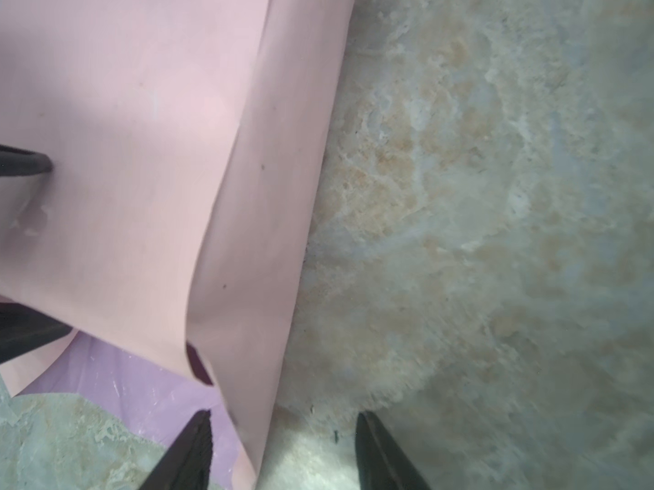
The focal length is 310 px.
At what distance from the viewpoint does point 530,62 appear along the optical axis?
13.1 centimetres

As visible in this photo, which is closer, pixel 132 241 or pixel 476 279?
pixel 132 241

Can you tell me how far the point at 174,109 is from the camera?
8.0 cm

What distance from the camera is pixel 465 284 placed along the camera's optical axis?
12.3 centimetres

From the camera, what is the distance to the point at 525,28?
5.28 inches

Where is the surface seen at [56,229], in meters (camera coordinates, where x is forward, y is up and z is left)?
(0.086, 0.005, 0.085)

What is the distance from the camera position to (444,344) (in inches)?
4.78

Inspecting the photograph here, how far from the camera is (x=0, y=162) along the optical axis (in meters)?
0.07

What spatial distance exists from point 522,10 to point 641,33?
38 mm

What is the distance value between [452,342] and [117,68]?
0.14 m

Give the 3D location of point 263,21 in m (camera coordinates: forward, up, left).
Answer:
(0.077, 0.053, 0.017)

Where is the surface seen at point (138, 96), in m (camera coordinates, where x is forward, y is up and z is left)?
(0.085, 0.041, 0.056)

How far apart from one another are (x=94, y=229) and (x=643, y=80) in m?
0.18

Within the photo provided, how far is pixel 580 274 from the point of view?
11.5cm

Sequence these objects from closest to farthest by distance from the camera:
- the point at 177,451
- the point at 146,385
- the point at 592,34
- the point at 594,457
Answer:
the point at 177,451 < the point at 594,457 < the point at 592,34 < the point at 146,385

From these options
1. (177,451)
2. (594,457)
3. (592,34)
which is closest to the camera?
(177,451)

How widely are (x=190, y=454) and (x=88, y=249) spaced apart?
0.199 ft

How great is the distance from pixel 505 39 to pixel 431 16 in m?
0.03

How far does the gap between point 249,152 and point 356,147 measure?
7.7 cm

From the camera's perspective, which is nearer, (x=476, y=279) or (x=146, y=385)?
(x=476, y=279)

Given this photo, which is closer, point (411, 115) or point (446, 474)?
point (446, 474)

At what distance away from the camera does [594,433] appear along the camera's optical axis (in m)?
0.11

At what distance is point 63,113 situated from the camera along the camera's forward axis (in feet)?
0.31
